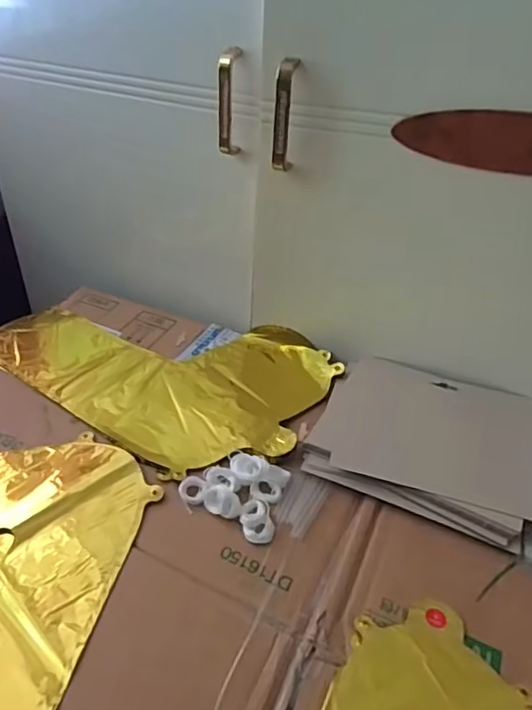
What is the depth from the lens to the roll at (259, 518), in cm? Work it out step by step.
Edges: (256, 498), (256, 544)
Real size across the line of sight ≈ 4.1 cm
Apparent size = 544 - 498 = 46 px
Focal length ≈ 570 px
Distance = focal length · real size / apparent size = 570 · 4.1 / 46 = 50.8 cm
